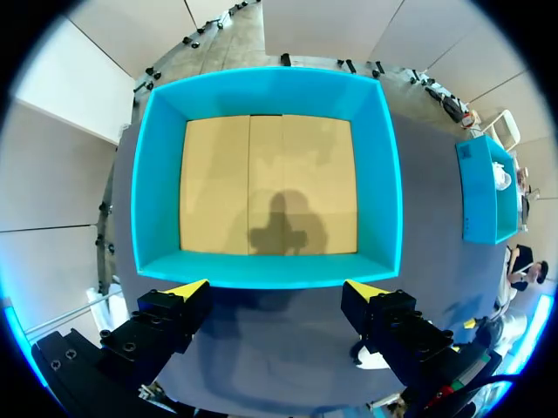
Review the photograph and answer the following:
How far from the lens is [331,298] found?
0.345 meters

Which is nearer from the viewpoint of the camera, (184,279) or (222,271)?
(184,279)

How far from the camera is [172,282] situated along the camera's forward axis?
0.342 meters

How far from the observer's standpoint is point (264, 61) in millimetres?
1120

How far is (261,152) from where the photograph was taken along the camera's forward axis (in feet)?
1.113

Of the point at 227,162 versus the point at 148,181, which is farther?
the point at 227,162

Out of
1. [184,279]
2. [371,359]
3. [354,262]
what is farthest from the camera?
[371,359]

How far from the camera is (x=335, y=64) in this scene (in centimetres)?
111.9

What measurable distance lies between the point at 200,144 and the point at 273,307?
1.199 feet

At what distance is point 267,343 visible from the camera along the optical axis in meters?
0.345

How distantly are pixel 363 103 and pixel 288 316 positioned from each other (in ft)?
1.458

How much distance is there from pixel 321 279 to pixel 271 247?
14.5 centimetres

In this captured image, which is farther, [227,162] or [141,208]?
[227,162]

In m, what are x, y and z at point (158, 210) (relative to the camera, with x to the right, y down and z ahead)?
(-0.201, -0.006, 0.265)

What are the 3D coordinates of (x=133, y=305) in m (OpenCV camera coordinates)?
(-0.392, 0.250, 0.342)

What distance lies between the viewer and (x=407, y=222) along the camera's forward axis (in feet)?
1.135

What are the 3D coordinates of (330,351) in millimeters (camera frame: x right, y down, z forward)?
(131, 337, 345)

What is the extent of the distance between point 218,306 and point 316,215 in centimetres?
27.9

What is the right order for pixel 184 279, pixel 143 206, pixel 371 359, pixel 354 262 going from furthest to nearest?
pixel 371 359 → pixel 354 262 → pixel 143 206 → pixel 184 279

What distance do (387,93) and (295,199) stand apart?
1.579m

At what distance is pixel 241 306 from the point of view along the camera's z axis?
34.4 centimetres

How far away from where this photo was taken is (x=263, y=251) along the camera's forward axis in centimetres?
33.9

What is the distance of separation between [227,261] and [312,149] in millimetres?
259
